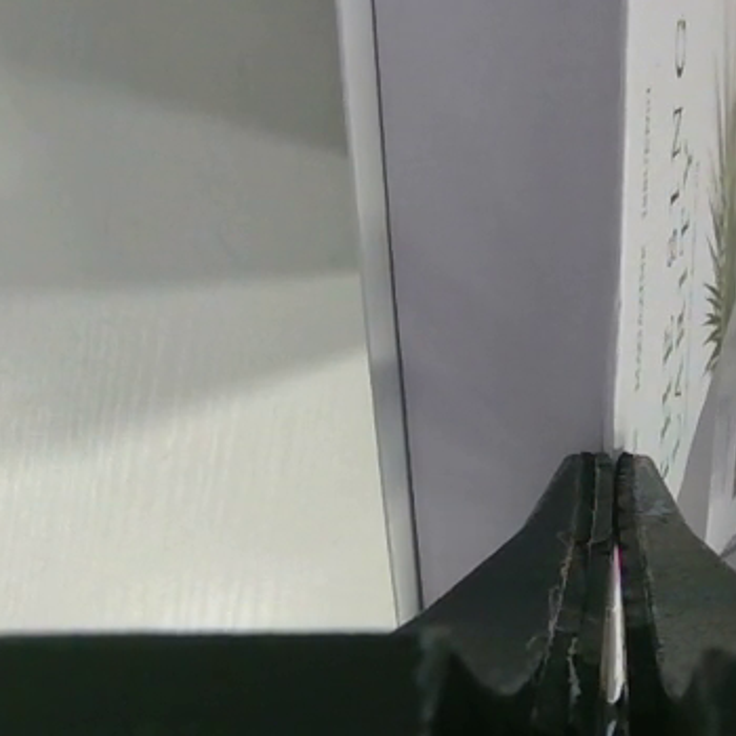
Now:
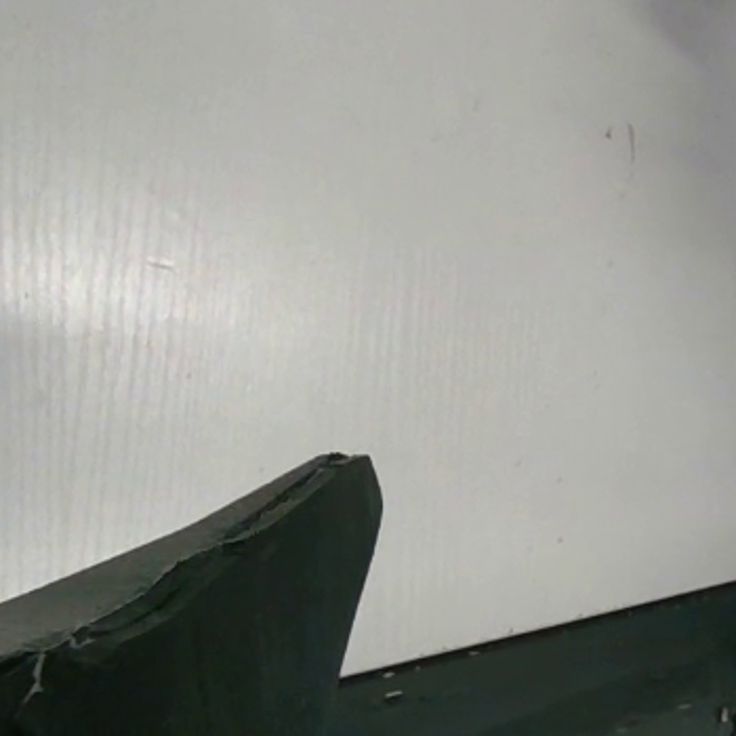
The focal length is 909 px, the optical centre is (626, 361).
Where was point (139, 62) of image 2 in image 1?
out of view
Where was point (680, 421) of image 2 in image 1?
hidden
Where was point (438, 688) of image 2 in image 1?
out of view
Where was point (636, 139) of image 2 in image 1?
hidden
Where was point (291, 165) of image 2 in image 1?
[142, 334]
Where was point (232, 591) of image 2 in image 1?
on the gripper
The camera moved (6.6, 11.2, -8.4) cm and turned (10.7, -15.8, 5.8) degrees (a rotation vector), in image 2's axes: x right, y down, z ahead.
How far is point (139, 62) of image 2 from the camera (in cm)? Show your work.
In image 1: out of view, so can't triangulate
Depth by eye ≈ 27.3 cm
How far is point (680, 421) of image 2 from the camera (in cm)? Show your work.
In image 1: hidden, so can't triangulate
Depth by eye ≈ 49.0 cm
